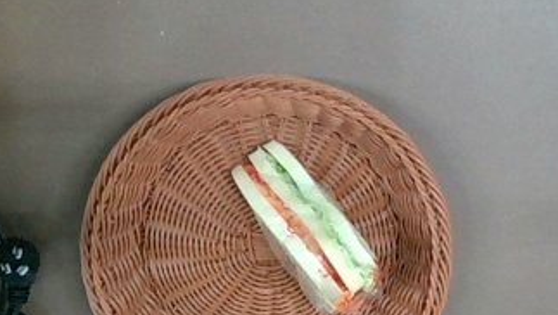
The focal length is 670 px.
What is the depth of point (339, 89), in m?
0.508
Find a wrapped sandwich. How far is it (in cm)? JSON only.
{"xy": [306, 227], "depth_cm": 48.6}
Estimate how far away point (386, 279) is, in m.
0.579
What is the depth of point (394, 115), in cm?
56.4
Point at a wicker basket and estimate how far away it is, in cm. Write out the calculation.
Pixel: (159, 276)
Edges: (80, 250), (450, 250)
Size in pixels = 450 − 80 = 370 px
Real size ≈ 29.4 cm
Depth = focal length × real size / size in pixels = 670 × 29.4 / 370 = 53.2 cm
